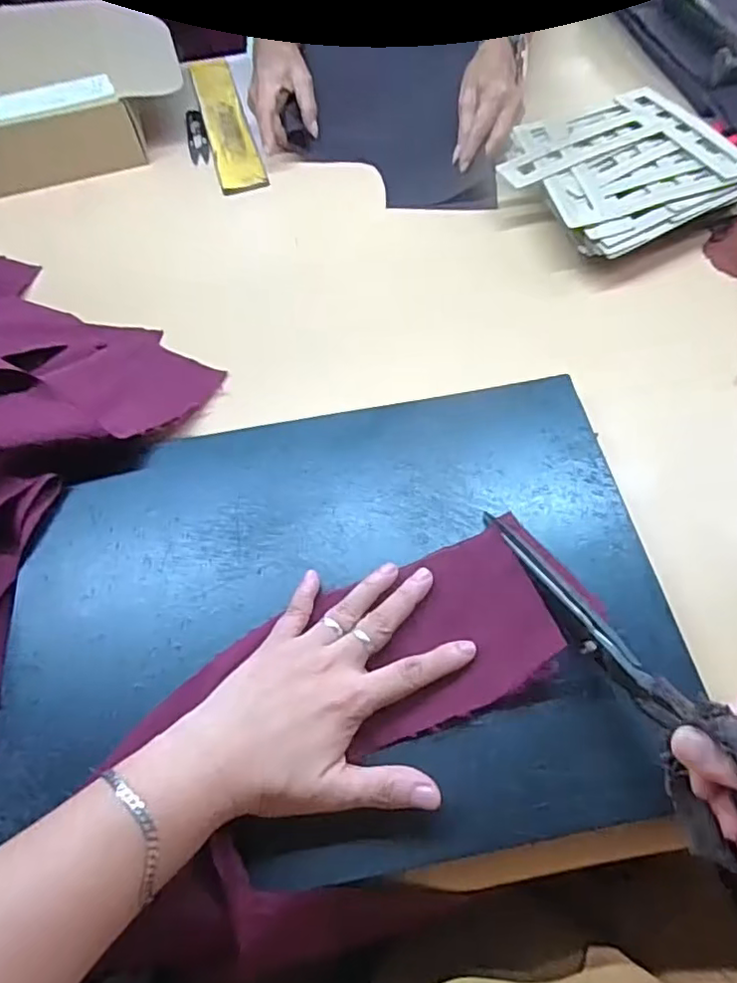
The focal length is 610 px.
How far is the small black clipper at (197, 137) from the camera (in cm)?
69.2
